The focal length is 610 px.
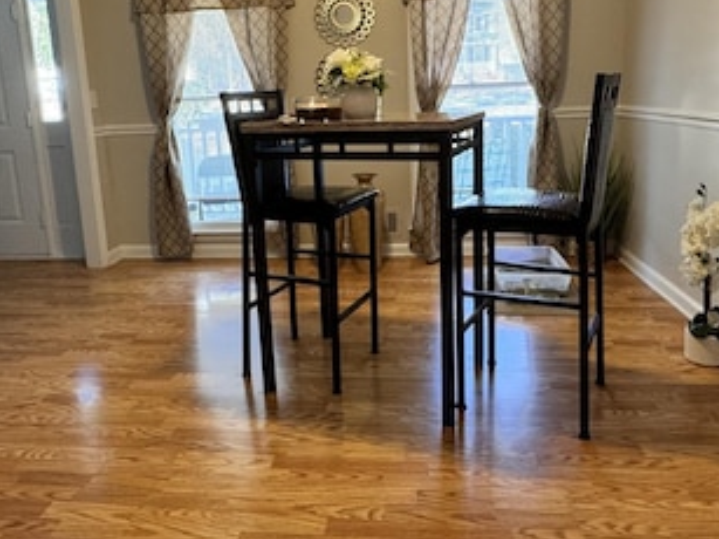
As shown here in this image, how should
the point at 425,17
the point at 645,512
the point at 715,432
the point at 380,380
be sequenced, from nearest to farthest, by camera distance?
the point at 645,512 < the point at 715,432 < the point at 380,380 < the point at 425,17

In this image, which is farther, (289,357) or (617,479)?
(289,357)

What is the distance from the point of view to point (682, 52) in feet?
9.38

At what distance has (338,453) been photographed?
1.94 m

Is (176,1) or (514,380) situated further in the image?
(176,1)

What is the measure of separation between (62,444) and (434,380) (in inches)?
51.3

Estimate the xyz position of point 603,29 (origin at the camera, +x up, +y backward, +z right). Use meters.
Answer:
(1.49, -3.66, 1.48)

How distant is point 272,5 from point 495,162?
1.77 meters

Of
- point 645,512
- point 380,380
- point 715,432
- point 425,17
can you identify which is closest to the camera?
point 645,512

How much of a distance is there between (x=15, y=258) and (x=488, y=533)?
399 cm

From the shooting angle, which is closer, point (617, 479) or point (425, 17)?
point (617, 479)

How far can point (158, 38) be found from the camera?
3.80 m

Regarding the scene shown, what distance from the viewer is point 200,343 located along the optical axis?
9.21 ft

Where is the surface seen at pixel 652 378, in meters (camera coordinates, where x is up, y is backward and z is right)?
(-0.38, -2.34, 1.06)

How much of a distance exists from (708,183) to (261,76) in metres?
2.60

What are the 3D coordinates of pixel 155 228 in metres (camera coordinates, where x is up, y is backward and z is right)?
(0.31, -4.18, -1.43)

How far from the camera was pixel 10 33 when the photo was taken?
12.7 feet

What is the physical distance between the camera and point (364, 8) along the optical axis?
12.2 feet

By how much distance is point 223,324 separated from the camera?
3.02 m

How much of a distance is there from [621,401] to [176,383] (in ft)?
5.33

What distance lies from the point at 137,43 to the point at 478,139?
267cm

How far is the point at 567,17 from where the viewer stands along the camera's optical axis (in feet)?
12.0

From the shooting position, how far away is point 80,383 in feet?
8.00
